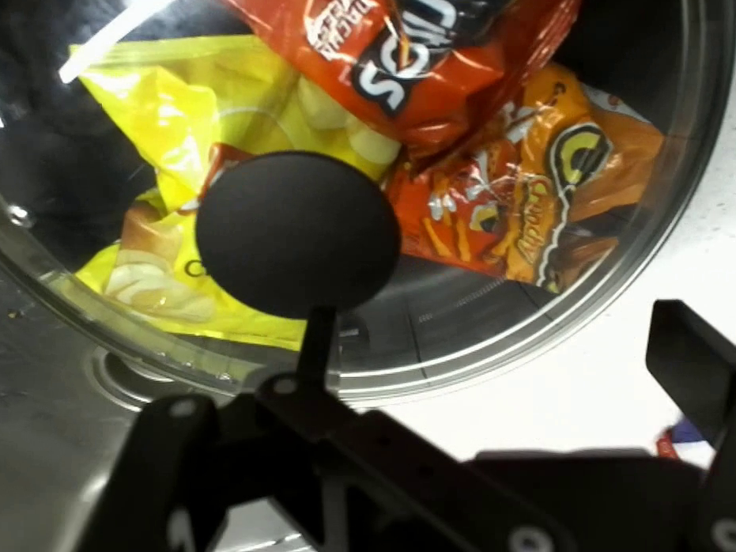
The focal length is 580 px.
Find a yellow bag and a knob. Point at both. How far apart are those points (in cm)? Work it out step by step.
Yellow bag: pixel (183, 141), depth ≈ 21.0 cm
Knob: pixel (298, 235), depth ≈ 16.3 cm
Gap across the image ≈ 6.1 cm
Depth gap = 21.0 - 16.3 = 4.7 cm
Total distance = √(gap across the image² + depth gap²) = √(6.1² + 4.7²) = 7.7 cm
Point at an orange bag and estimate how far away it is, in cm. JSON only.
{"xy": [519, 189], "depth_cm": 21.7}
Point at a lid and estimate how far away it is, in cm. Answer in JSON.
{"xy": [717, 86], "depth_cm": 19.6}
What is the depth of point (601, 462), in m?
0.10
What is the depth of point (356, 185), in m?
0.16
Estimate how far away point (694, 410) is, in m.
0.14
